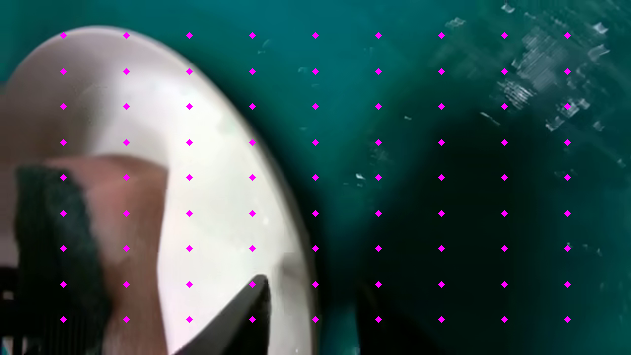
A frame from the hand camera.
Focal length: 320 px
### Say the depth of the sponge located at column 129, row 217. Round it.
0.12 m

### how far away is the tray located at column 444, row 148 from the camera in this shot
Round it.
0.08 m

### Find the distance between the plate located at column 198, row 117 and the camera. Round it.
0.11 m

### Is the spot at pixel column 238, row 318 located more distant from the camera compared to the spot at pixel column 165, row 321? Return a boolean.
false

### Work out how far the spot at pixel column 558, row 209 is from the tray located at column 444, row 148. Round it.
0.03 m

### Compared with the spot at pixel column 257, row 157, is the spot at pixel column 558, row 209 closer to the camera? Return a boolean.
true

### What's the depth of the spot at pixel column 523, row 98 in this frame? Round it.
0.08 m

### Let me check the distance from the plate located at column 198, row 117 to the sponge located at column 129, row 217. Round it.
0.05 m

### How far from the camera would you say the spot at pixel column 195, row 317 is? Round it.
0.12 m

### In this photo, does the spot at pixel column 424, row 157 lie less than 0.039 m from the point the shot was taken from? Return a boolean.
false

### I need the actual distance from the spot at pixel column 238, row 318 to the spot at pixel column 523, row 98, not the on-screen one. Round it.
0.08 m

